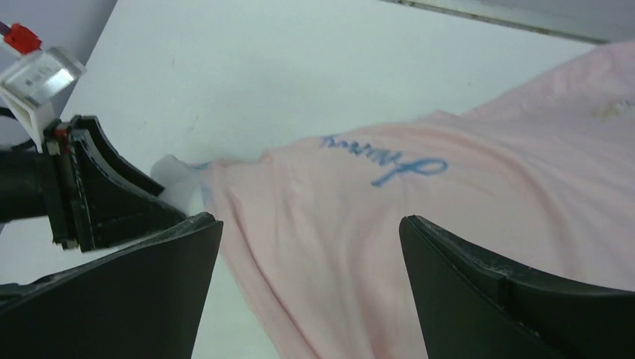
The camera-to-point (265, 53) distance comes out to 519 mm.
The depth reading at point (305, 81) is 491 mm.
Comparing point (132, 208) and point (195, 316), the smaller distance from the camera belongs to point (195, 316).
